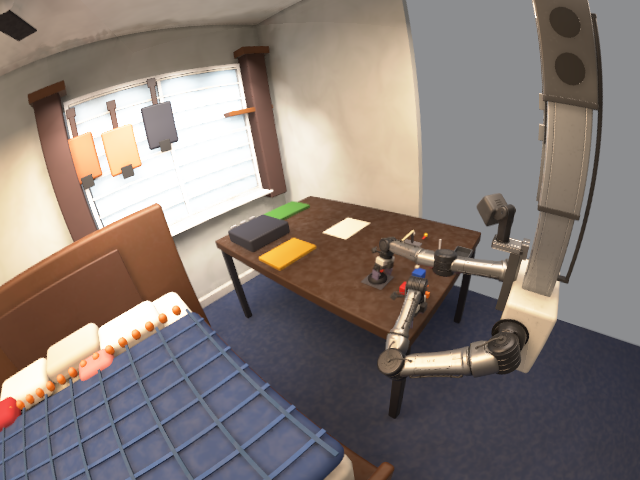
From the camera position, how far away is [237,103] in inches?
97.61

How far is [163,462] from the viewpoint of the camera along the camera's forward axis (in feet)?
1.999

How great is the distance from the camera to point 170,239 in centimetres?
174.9

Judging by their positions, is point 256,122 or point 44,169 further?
point 256,122

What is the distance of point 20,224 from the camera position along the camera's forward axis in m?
1.282

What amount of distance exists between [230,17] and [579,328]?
4.332 meters

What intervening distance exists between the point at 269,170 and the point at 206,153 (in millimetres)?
701

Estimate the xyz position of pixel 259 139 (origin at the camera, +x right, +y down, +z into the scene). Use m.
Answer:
(-0.618, -1.027, 2.660)

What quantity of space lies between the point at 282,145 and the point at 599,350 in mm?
3758

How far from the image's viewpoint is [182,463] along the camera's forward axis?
609 millimetres

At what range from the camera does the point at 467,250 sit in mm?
1513

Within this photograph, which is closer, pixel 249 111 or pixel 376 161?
pixel 376 161

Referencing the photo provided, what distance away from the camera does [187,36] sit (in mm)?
1906

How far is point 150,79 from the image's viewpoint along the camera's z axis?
1738mm

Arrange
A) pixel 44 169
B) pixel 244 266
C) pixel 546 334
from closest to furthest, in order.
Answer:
pixel 546 334, pixel 44 169, pixel 244 266

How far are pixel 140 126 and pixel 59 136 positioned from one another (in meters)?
0.729

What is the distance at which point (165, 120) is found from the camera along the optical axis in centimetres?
194.1

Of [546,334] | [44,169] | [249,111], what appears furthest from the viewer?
[249,111]

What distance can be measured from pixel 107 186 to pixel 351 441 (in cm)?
261.1

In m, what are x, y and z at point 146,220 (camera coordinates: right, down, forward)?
(-1.151, -0.129, 1.588)

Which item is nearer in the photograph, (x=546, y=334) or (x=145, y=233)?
(x=546, y=334)

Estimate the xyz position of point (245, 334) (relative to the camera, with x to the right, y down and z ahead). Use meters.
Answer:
(-0.676, 0.857, 2.354)

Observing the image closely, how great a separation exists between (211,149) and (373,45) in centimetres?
172.4
